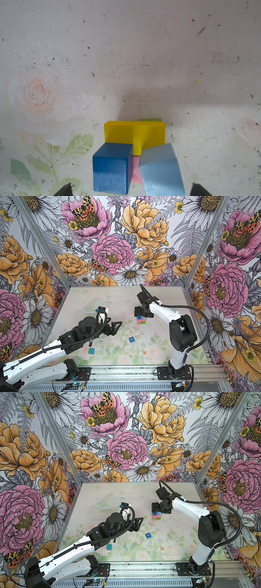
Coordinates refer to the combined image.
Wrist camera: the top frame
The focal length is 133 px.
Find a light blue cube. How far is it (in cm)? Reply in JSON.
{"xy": [161, 173], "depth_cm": 9.9}
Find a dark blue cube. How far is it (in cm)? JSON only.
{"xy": [111, 168], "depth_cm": 10.6}
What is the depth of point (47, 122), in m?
0.194
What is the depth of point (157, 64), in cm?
15.9
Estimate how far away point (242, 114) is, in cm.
15.4
